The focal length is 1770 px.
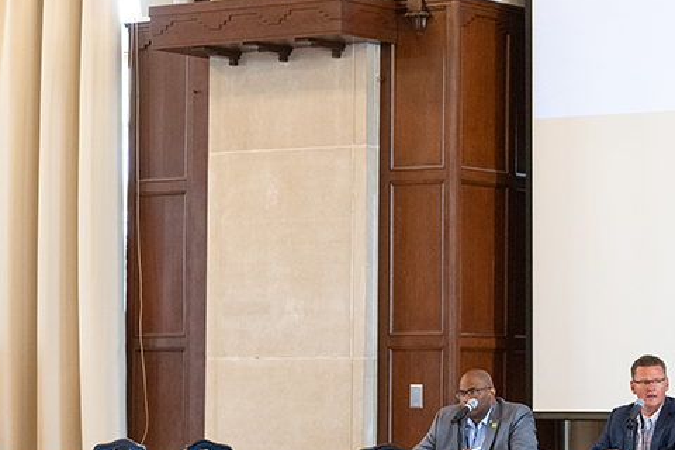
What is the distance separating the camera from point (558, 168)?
1001cm

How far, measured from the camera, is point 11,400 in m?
11.3

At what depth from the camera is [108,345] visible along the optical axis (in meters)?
11.0

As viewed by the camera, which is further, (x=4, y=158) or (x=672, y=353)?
(x=4, y=158)

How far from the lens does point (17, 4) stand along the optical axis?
37.9 ft

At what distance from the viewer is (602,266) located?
9.88 meters

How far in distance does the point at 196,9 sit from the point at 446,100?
1.56m

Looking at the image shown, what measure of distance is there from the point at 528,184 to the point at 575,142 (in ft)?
1.35

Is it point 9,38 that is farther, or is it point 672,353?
point 9,38

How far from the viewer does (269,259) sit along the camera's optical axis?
10.4 metres

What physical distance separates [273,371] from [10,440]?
2.03 metres

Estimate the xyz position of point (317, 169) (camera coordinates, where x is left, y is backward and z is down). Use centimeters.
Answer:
(12, -1024, -32)

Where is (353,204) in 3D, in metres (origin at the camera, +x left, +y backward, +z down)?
(-0.09, -10.13, -0.12)

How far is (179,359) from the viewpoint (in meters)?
11.0

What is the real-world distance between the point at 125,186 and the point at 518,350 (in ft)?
9.16

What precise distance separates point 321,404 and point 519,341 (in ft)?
4.03

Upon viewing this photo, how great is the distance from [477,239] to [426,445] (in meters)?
2.08

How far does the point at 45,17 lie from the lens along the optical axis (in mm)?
11375

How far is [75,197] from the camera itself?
37.0ft

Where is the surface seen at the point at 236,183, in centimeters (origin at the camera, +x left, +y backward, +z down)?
(59, -1051, -25)
